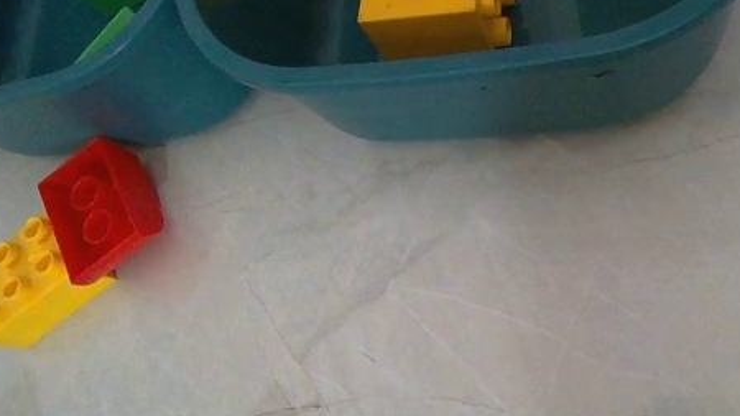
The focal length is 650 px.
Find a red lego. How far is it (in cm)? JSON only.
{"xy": [102, 209], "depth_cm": 23.2}
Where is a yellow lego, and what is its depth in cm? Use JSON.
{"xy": [23, 288], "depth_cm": 23.3}
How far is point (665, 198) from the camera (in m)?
0.195
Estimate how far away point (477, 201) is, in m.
0.212
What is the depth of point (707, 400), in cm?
17.6
